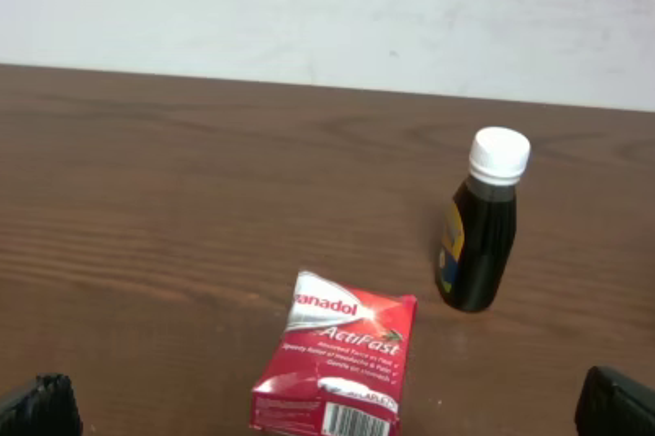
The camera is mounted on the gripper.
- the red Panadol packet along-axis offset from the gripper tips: 110 mm
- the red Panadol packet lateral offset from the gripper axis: 7 mm to the right
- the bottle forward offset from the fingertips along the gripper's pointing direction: 186 mm
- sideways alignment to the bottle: 91 mm to the right
